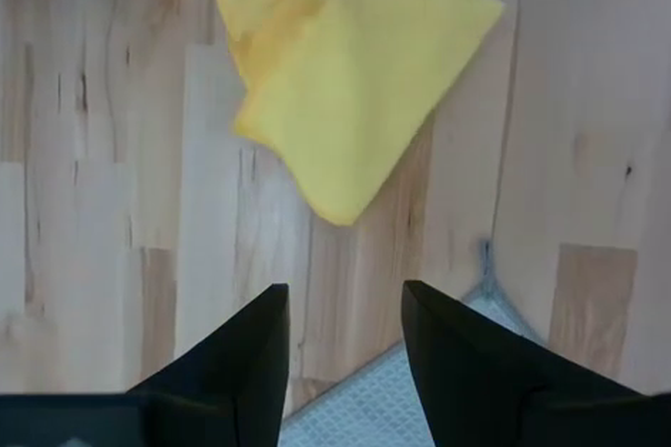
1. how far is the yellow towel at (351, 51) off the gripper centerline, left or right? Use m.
0.021 m to the right
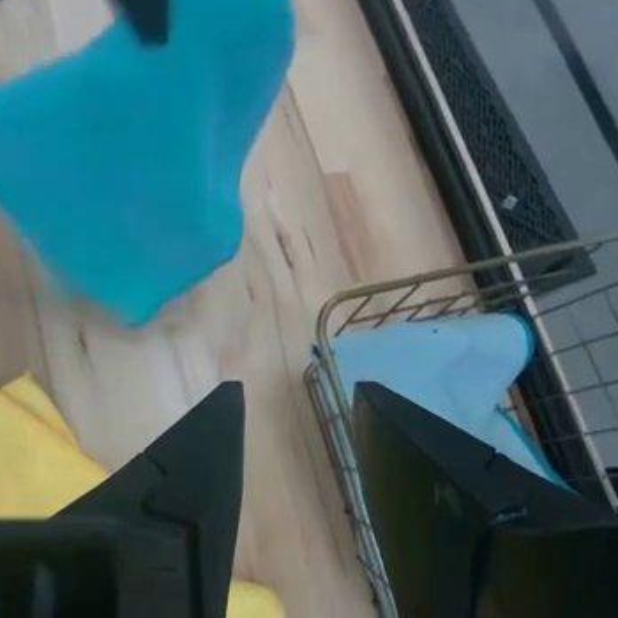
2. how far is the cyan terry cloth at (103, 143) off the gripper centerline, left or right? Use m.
0.074 m to the left
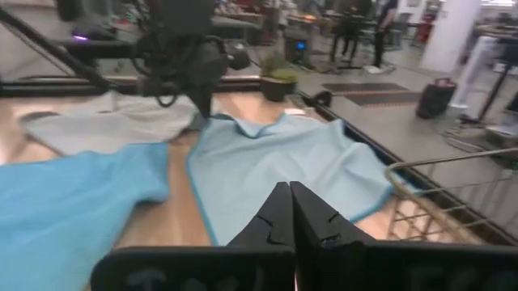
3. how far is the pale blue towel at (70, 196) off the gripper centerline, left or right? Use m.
0.248 m to the left
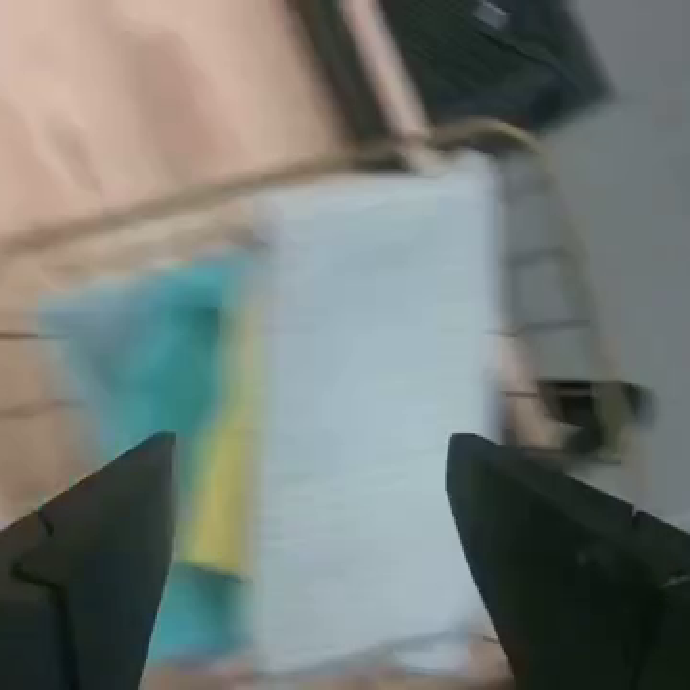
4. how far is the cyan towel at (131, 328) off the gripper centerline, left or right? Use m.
0.062 m to the left
